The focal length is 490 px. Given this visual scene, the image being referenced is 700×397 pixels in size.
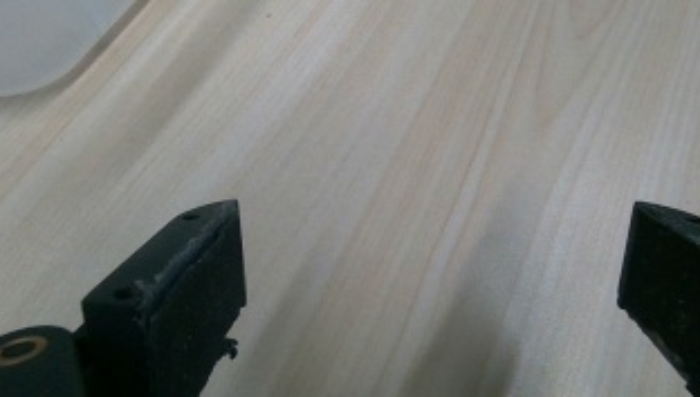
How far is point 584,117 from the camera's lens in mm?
151

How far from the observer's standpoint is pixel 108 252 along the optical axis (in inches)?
5.01

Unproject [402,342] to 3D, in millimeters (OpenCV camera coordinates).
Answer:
(13, 36, 123)

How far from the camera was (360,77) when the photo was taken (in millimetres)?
151

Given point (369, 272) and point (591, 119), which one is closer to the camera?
point (369, 272)

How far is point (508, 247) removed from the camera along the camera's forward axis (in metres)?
0.13

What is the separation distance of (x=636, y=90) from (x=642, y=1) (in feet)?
0.14

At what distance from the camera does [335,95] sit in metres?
0.15

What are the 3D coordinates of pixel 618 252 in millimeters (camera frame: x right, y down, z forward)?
(78, 16, 135)

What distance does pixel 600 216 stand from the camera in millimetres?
139

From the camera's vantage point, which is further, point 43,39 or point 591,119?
point 591,119

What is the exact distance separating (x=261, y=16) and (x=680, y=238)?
0.13 meters

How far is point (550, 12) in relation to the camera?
16.7 cm

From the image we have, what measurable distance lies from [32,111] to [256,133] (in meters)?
0.06

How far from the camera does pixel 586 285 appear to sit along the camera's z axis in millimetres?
131

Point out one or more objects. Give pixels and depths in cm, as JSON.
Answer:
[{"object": "tray", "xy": [14, 5], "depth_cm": 11.0}]

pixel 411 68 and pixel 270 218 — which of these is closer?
pixel 270 218

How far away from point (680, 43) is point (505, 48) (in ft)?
0.22
